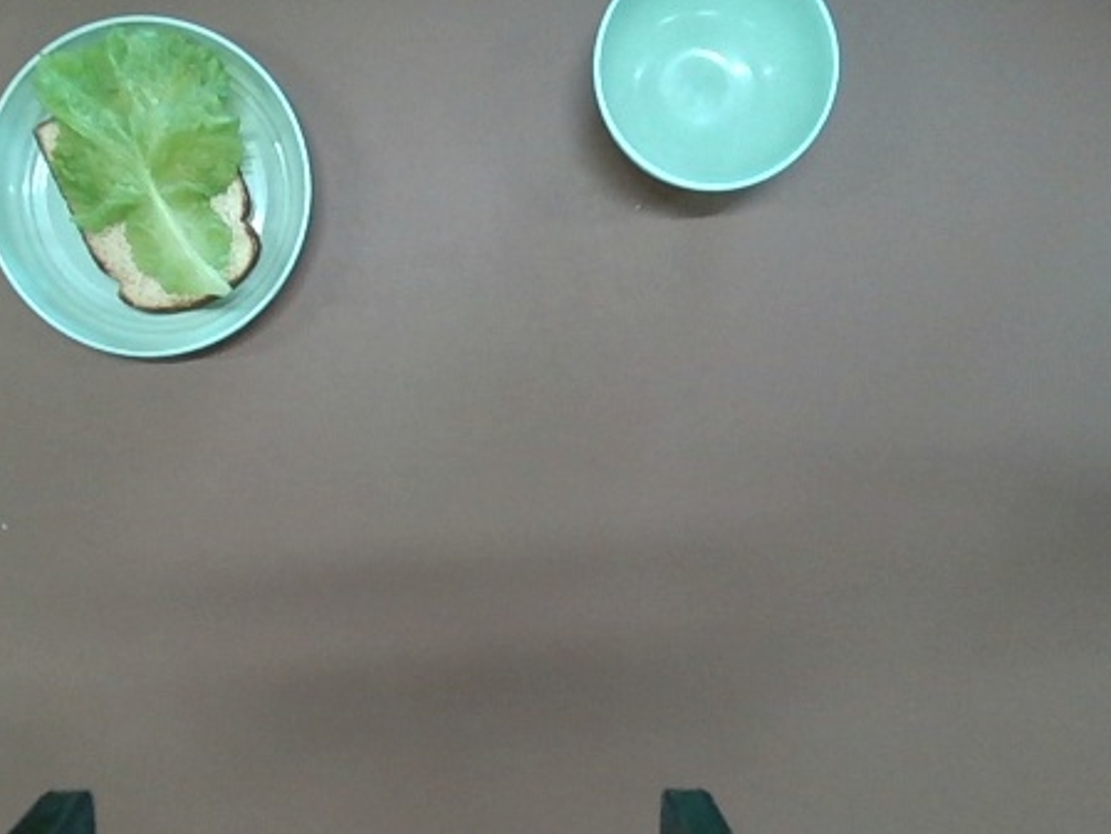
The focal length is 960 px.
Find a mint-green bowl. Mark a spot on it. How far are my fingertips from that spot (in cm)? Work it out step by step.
Where the fingertips would meet: at (380, 812), depth ≈ 16.4 cm
Mint-green bowl: at (716, 55), depth ≈ 56.1 cm
Forward = object depth - fingertip depth = 56.1 - 16.4 = 39.7 cm
Right of the fingertips ≈ 17.2 cm
Down from the fingertips ≈ -29.4 cm
Distance = √(forward² + right² + down²) = √(39.7² + 17.2² + (-29.4)²) = 52.3 cm
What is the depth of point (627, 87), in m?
0.556
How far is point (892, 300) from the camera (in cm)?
58.5
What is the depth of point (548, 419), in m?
0.598
